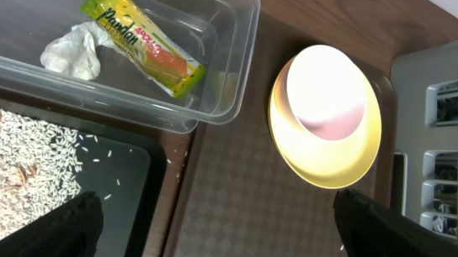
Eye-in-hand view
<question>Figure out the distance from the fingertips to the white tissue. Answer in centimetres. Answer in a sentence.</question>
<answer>The gap is 21.7 cm.</answer>
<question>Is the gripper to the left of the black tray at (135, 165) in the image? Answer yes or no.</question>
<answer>No.</answer>
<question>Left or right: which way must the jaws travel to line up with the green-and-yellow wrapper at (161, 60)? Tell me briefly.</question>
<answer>Left, I think.</answer>
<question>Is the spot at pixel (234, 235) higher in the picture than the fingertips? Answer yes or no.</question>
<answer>No.</answer>
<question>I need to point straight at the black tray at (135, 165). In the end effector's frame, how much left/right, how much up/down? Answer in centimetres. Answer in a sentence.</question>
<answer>The gripper should go 8.6 cm left and 10.9 cm down.</answer>
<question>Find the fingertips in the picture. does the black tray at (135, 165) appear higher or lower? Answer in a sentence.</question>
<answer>The black tray at (135, 165) is higher in the picture.</answer>
